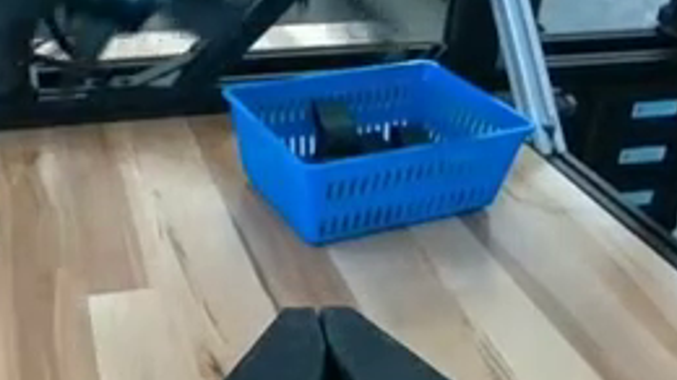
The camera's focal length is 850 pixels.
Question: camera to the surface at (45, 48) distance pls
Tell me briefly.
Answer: Roughly 60.8 cm from the viewpoint.

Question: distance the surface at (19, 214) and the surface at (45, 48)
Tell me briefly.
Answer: 18.4 cm or so.

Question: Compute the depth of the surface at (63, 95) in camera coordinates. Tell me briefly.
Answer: Looks like 57.6 cm.

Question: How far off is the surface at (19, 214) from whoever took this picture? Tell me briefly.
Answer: 47.3 cm.

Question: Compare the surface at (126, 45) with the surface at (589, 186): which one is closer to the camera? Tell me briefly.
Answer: The surface at (589, 186), I think.

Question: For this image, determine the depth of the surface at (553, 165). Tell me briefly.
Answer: That's 58.3 cm.

